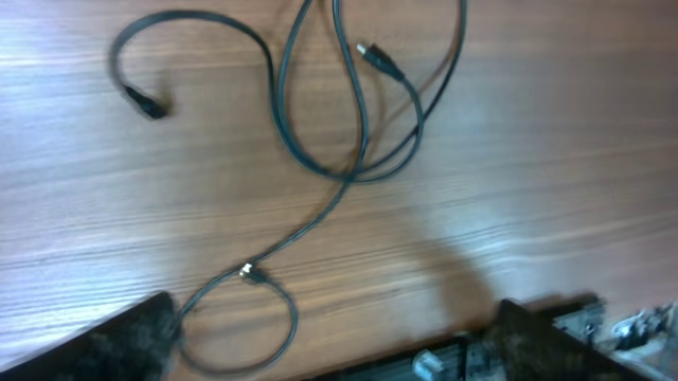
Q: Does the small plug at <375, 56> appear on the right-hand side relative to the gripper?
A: Yes.
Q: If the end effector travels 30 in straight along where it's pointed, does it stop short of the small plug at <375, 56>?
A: No.
